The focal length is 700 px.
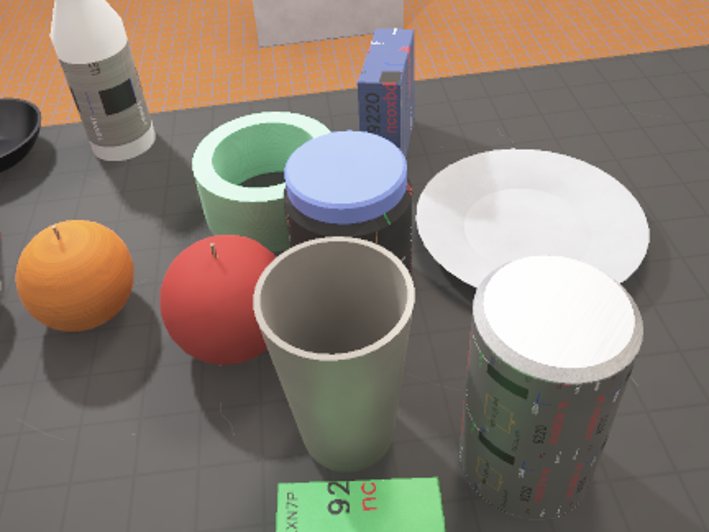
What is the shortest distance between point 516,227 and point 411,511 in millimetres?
223

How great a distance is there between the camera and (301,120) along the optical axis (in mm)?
518

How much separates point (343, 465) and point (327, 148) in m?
0.175

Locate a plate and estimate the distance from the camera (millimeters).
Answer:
[529, 214], 500 millimeters

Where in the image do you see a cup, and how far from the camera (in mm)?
[335,317], 370 mm

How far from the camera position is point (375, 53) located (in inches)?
19.96

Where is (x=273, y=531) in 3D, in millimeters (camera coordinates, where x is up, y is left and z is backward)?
(-130, 41, -360)

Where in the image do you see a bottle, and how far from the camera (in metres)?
[97, 64], 0.509 metres

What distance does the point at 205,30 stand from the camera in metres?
2.204

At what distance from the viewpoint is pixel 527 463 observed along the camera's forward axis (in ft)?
1.048

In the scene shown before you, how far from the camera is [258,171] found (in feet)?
1.803

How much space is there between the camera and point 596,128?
1.872 ft

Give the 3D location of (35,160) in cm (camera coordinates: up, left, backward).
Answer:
(9.1, 27.4, -58.1)

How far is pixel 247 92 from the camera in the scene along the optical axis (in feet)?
6.342

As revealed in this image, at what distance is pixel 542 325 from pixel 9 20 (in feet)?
8.481

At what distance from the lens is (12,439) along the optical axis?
15.75 inches
